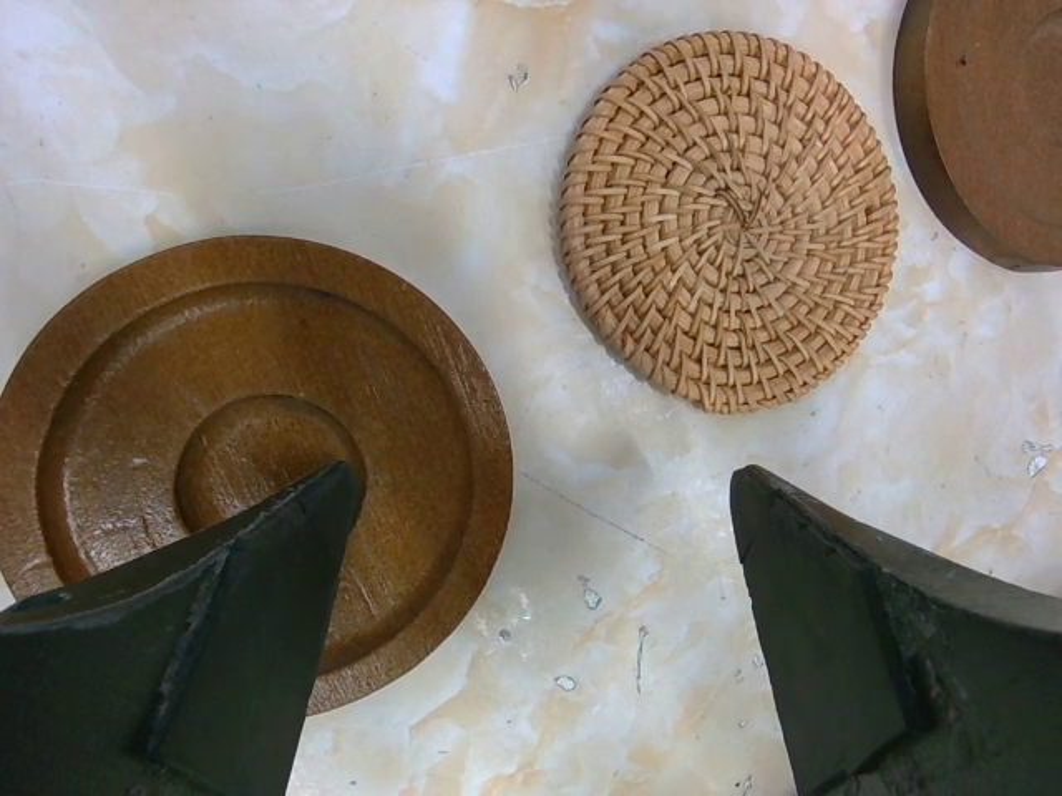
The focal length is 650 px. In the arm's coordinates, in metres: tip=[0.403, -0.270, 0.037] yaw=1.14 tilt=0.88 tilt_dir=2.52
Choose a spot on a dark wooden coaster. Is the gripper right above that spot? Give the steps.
Dark wooden coaster: at (229, 365)
Going straight down, the gripper lands at: (528, 472)
Gap right in the picture ~ -0.068 m
Gap up in the picture ~ 0.027 m
Picture right, in the arm's axes = (cos(yaw), sin(yaw)) = (cos(1.14), sin(1.14)) = (0.418, 0.909)
Picture up, in the arm's axes = (-sin(yaw), cos(yaw)) = (-0.909, 0.418)
Move = gap right * picture right + gap up * picture up = -0.068 * (0.418, 0.909) + 0.027 * (-0.909, 0.418) = (-0.053, -0.051) m
New position = tip + move = (0.403, -0.270) + (-0.053, -0.051) = (0.350, -0.321) m
Distance to move = sqrt((-0.053)**2 + (-0.051)**2) = 0.074 m
Lined up (within 0.02 m)? 0.074 >= 0.02, so no
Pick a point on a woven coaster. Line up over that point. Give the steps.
Woven coaster: at (727, 203)
Going straight down, the gripper lands at: (528, 472)
Gap right in the picture ~ 0.052 m
Gap up in the picture ~ 0.070 m
Picture right, in the arm's axes = (cos(yaw), sin(yaw)) = (cos(1.14), sin(1.14)) = (0.418, 0.909)
Picture up, in the arm's axes = (-sin(yaw), cos(yaw)) = (-0.909, 0.418)
Move = gap right * picture right + gap up * picture up = 0.052 * (0.418, 0.909) + 0.070 * (-0.909, 0.418) = (-0.042, 0.077) m
New position = tip + move = (0.403, -0.270) + (-0.042, 0.077) = (0.361, -0.193) m
Distance to move = sqrt((-0.042)**2 + 0.077**2) = 0.088 m
Lined up before moving (within 0.02 m)? 0.088 >= 0.02, so no
